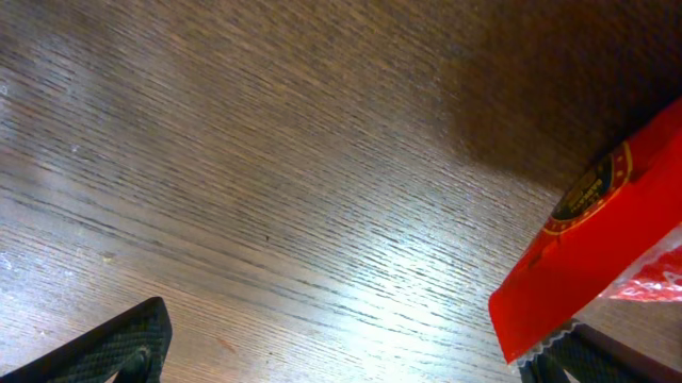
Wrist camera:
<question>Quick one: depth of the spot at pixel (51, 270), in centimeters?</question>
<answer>14.0 cm.</answer>
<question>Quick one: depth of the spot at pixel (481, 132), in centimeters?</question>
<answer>10.9 cm.</answer>
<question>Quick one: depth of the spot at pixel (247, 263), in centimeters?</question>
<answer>13.7 cm.</answer>
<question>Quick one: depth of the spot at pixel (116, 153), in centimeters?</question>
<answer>11.4 cm.</answer>
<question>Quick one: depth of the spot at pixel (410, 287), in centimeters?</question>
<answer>14.2 cm.</answer>
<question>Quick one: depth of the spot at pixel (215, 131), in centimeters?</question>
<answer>11.0 cm.</answer>
